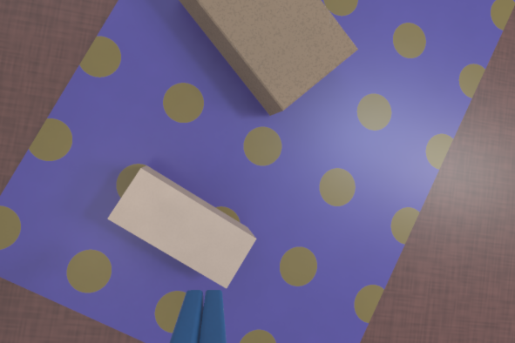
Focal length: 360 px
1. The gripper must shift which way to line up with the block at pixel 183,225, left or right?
left
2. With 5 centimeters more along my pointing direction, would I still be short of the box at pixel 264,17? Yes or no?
Yes
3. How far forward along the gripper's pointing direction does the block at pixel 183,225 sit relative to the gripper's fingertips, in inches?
3.1
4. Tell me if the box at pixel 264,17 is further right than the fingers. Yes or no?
Yes
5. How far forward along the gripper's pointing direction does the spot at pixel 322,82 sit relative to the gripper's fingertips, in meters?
0.141
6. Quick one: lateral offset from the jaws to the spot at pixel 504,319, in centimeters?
right by 19.5
